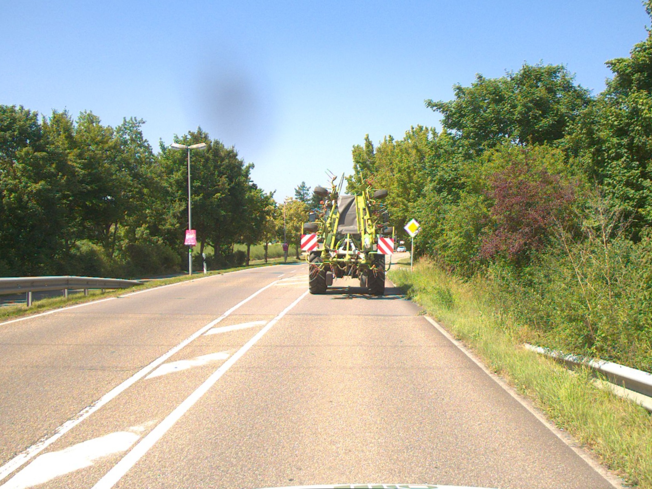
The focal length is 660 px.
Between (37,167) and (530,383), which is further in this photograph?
(37,167)

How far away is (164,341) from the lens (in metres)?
10.3

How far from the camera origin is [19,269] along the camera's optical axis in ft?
88.2

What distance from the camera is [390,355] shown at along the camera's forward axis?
9014 mm

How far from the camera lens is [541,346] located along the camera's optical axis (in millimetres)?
8275

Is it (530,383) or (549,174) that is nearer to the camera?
(530,383)

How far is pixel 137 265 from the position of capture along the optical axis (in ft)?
133

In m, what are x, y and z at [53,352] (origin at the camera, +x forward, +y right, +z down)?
(9.21, -3.74, 1.42)

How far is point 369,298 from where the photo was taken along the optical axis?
18440 millimetres

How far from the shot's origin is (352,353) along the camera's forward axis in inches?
357

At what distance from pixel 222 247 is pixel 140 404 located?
61783 mm

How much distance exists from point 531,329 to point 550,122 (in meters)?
20.1

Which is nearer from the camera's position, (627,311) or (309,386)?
(627,311)

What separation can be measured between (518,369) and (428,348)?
2.38m

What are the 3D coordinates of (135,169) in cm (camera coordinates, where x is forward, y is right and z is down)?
(4207, -1206, -450)

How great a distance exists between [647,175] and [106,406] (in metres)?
13.7

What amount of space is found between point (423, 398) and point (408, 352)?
268cm

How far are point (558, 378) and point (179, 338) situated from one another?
625cm

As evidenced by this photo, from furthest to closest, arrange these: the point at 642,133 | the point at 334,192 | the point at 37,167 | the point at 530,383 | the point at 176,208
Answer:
the point at 176,208 → the point at 37,167 → the point at 334,192 → the point at 642,133 → the point at 530,383

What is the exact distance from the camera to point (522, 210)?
16728 mm

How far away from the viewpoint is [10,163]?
27.9 metres

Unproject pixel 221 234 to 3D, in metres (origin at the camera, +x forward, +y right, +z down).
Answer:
(63.84, -10.08, -0.97)

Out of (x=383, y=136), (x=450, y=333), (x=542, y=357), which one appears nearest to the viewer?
(x=542, y=357)
